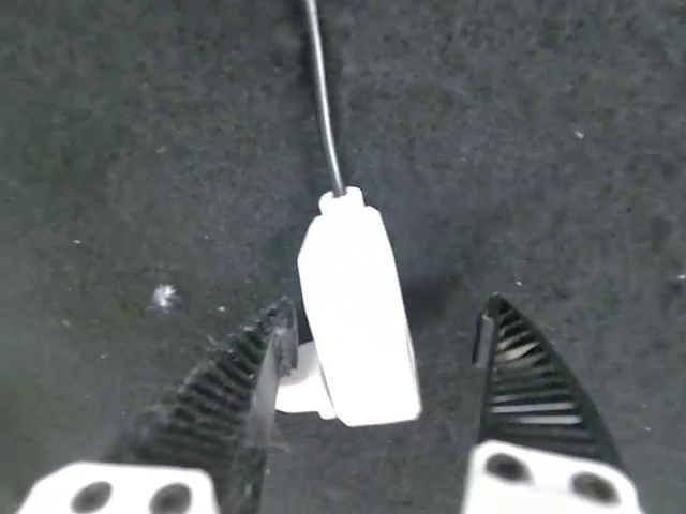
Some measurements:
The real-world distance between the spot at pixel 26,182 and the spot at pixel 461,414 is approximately 5.6 in.
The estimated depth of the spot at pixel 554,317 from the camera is 5.5 in.
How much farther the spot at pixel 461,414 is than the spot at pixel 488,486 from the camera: 3.4 in.
